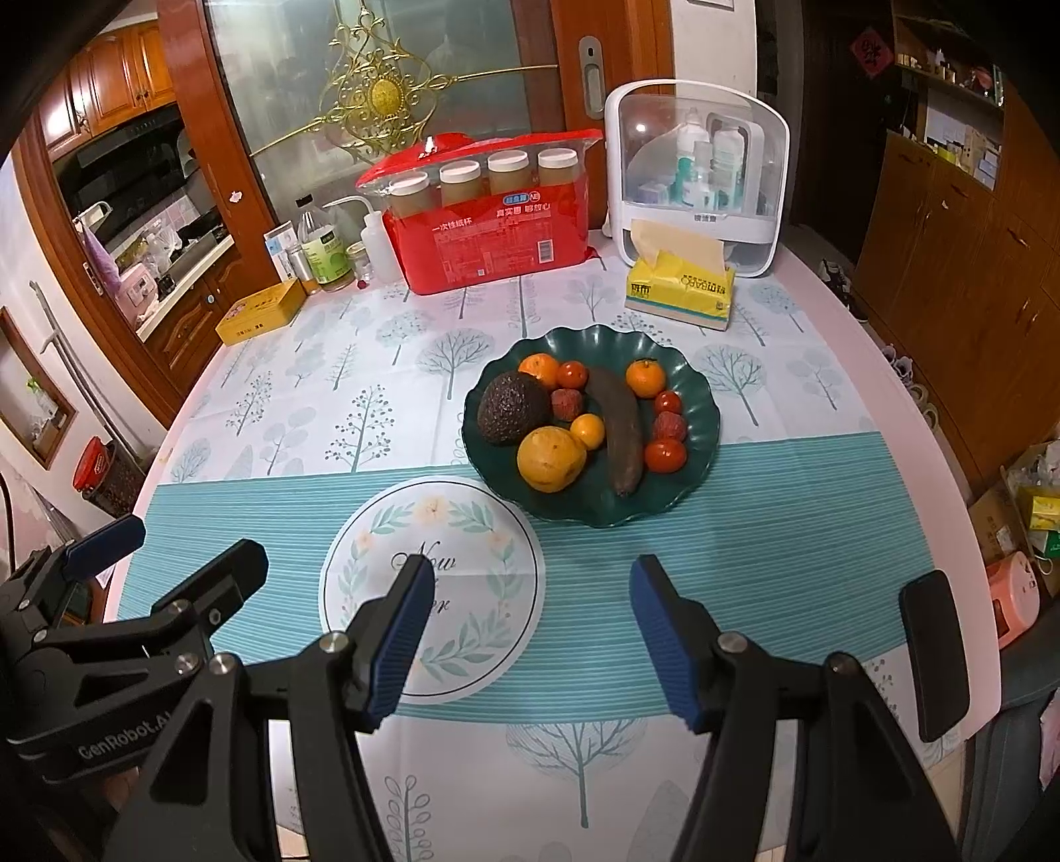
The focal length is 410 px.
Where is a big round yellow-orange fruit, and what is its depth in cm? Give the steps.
Pixel: (550, 459)
Edges: (526, 436), (572, 481)
Size in the image = √((572 - 526)² + (481 - 436)²) = 64 px
True size ≈ 5.1 cm
Depth = focal length × true size / size in the image = 410 × 5.1 / 64 = 32.7 cm
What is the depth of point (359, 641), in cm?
8.1
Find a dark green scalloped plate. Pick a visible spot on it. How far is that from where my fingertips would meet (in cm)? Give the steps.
Where the fingertips would meet: pixel (535, 567), depth ≈ 12.9 cm
Dark green scalloped plate: pixel (590, 501), depth ≈ 33.0 cm
Forward = object depth - fingertip depth = 33.0 - 12.9 = 20.1 cm
Right of the fingertips ≈ 4.7 cm
Down from the fingertips ≈ 0.1 cm
Straight-line distance = √(forward² + right² + down²) = √(20.1² + 4.7² + 0.1²) = 20.6 cm
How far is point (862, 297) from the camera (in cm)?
150.7
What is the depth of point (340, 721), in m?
0.057
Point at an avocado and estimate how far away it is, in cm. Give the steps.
Pixel: (517, 405)
Edges: (478, 428), (543, 386)
Size in the image = √((543 - 478)² + (428 - 386)²) = 77 px
True size ≈ 6.7 cm
Depth = focal length × true size / size in the image = 410 × 6.7 / 77 = 35.7 cm
